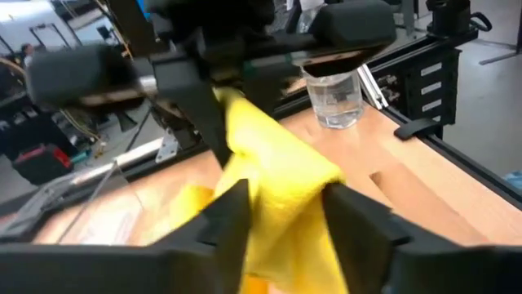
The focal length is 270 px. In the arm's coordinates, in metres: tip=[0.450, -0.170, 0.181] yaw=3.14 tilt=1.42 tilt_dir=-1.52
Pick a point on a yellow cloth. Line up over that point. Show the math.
Yellow cloth: at (290, 260)
Going straight down, the gripper lands at: (287, 196)
Gap right in the picture ~ -0.009 m
Gap up in the picture ~ -0.007 m
Picture right, in the arm's axes = (cos(yaw), sin(yaw)) = (cos(3.14), sin(3.14)) = (-1.000, 0.002)
Picture up, in the arm's axes = (-sin(yaw), cos(yaw)) = (-0.002, -1.000)
Move = gap right * picture right + gap up * picture up = -0.009 * (-1.000, 0.002) + (-0.007) * (-0.002, -1.000) = (0.009, 0.007) m
Goal = tip + move = (0.450, -0.170) + (0.009, 0.007) = (0.459, -0.163) m
Distance to move = sqrt(0.009**2 + 0.007**2) = 0.011 m
Lined up to begin with (within 0.02 m)? 0.011 < 0.02, so yes
